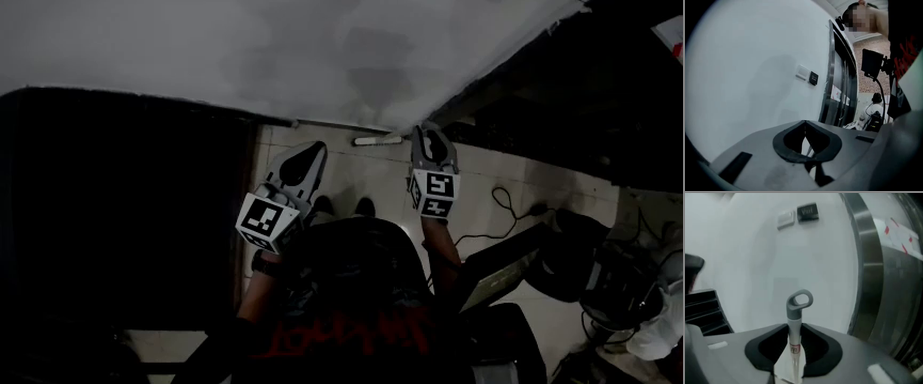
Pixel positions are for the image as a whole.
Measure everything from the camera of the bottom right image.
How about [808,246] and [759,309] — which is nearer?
[808,246]

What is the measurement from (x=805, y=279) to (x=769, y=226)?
32.8 centimetres

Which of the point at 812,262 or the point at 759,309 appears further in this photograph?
the point at 759,309

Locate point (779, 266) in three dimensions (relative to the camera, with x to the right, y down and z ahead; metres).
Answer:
(-0.100, -0.091, 0.268)

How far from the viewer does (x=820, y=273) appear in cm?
22.7

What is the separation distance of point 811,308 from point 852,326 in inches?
6.17

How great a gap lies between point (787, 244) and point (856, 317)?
350 mm

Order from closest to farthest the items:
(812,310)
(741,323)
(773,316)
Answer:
(812,310) < (773,316) < (741,323)

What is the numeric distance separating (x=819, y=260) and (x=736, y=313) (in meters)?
0.752

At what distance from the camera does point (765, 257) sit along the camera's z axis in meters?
0.284

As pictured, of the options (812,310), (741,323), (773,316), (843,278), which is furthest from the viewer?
(741,323)

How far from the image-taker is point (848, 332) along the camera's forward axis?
20.9 centimetres

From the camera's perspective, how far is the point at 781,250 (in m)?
0.257

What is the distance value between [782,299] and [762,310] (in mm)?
162

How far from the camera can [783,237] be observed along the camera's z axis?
0.806 feet

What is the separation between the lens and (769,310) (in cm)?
31.1

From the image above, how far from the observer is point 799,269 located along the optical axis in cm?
24.5

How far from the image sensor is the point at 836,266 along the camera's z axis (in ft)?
0.683

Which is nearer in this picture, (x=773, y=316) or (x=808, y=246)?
(x=808, y=246)

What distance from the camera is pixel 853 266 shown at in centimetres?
19.2

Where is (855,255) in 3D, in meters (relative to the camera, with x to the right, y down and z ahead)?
(0.162, -0.101, 0.185)

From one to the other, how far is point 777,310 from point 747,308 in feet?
0.885

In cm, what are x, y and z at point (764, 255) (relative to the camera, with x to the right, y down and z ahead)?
(-18.6, -15.8, 28.5)
